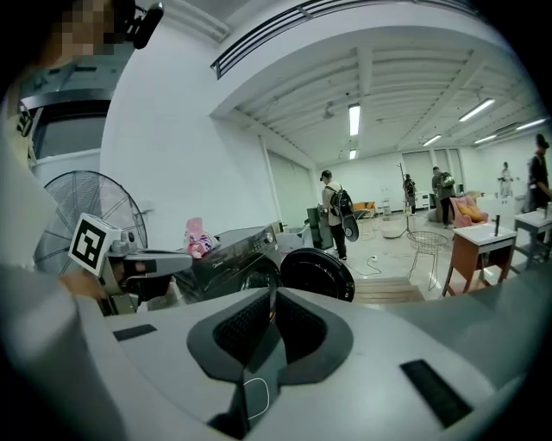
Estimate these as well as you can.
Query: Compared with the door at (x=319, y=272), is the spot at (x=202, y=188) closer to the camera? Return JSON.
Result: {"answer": false}
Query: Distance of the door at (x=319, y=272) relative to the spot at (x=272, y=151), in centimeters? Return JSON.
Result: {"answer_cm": 293.1}
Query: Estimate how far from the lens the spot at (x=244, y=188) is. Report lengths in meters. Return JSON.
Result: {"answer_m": 1.789}
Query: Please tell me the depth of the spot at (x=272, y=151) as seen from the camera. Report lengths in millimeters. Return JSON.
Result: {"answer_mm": 2826}
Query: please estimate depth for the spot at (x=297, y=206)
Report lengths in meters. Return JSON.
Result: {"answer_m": 3.781}
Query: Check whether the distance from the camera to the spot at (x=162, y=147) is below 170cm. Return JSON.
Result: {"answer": true}
